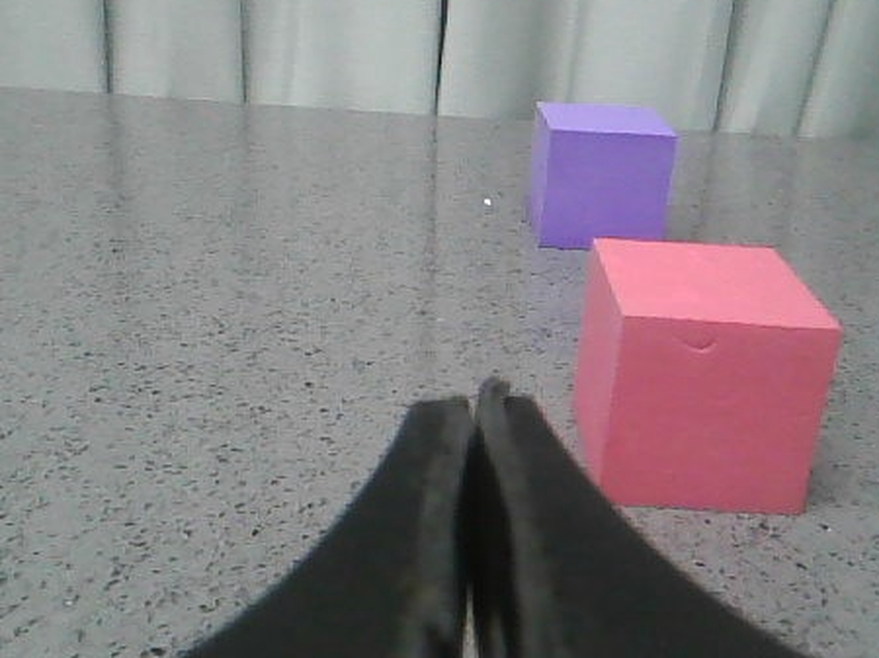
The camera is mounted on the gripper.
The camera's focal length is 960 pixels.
If only the gripper can be moved, which way, right or left, should it go in the camera image to line up with the pink-red cube at (710, 346)? Right.
Splitting the image down the middle, would the left piece hold more or less of the purple cube at (600, 164) than the right piece? Less.
Which direction, right or left, do you sweep the pink-red cube at (710, 346) to get it closer to the gripper, as the camera sees it? Left.
If something moved straight from the lens to each object at the same pace, which trip, to the purple cube at (600, 164) or the pink-red cube at (710, 346), would be quicker? The pink-red cube.
With pixel columns counted from the left edge, is the centre column minus the purple cube at (600, 164)'s column positive or negative? Negative.
